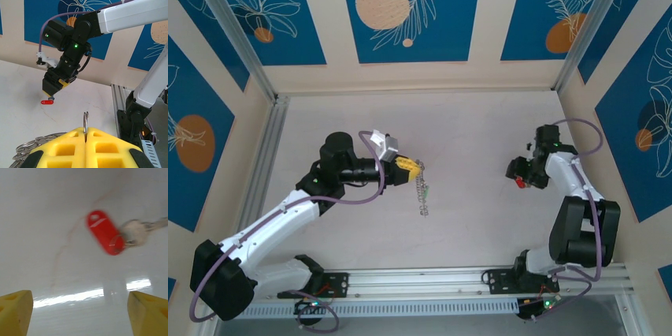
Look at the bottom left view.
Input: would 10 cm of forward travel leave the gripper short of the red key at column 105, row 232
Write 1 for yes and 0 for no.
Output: 0
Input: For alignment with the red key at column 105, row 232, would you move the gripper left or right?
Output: Right for the red key at column 105, row 232.
